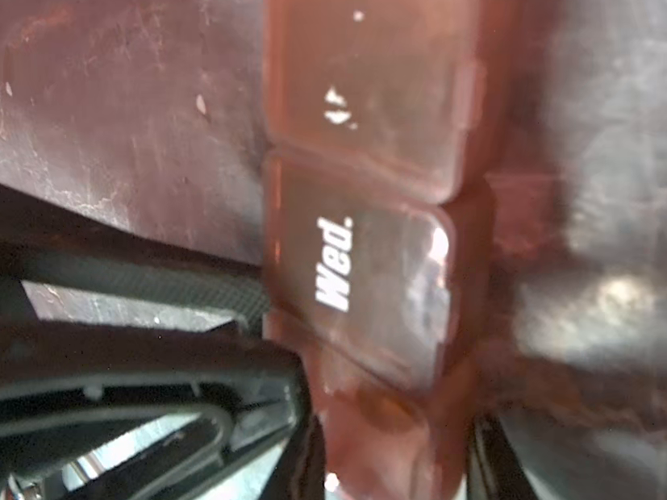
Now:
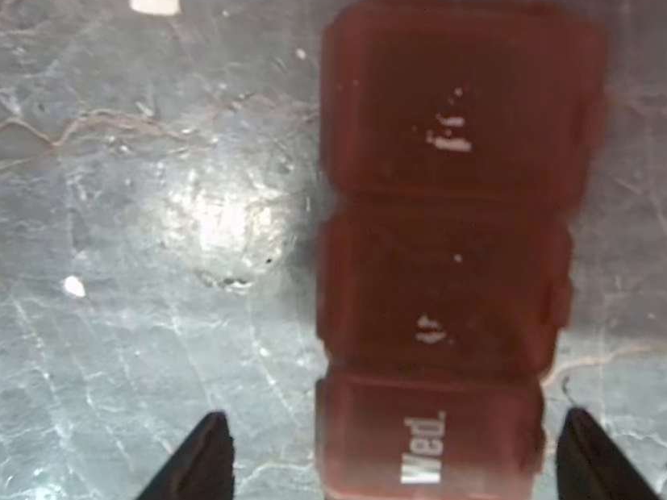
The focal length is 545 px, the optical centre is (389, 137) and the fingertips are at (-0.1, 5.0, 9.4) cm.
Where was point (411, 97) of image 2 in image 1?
out of view
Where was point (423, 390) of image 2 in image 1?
[332, 182]
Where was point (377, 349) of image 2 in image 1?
[295, 126]
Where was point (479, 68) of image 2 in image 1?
out of view
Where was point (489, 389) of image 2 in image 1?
[391, 199]
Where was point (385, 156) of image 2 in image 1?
out of view
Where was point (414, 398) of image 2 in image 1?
[325, 191]
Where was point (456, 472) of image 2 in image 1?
[363, 308]
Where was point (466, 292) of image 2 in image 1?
[367, 61]
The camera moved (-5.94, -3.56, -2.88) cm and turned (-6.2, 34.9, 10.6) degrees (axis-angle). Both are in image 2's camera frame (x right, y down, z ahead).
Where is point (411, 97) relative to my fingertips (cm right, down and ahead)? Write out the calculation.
Same point in image 1: out of view, so can't triangulate
Depth by eye ≈ 7.7 cm
Right of the camera = (x − centre x) × depth / focal length = (411 − 389) × 7.7 / 545 = 0.3 cm
Down from the camera = (y − centre y) × depth / focal length = (97 − 137) × 7.7 / 545 = -0.6 cm
From the fingertips = (right, down, depth) − fingertips = (0.3, -0.6, 7.7) − (-0.1, 5.0, 9.4) = (0.4, -5.6, -1.7) cm
Would the fingertips close on that exact spot? no
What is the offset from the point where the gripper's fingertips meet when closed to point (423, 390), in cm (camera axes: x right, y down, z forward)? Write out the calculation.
Same point in image 1: (332, 182)
Lens distortion: small
Without the rotation = (332, 182) rotated by (6.2, -34.9, -10.6) degrees = (-71, 176)
Parallax in x = -71 − 423 = -494 px
Pixels from centre = -71 − 389 = -460 px
Depth = (focal length × move right − pixels from centre × move ahead) / parallax = (545 × (-5.94) − (-460) × (-2.88)) / (-494) = (-3237.3 − 1324.8) / (-494) = -4562.1 / (-494) = 9.2 cm
Right of the camera ≈ 0.6 cm
Down from the camera ≈ 4.0 cm
From the fingertips = (right, down, depth) − fingertips = (0.6, 4.0, 9.2) − (-0.1, 5.0, 9.4) = (0.7, -1.0, -0.2) cm
Would the fingertips close on that exact spot? maybe
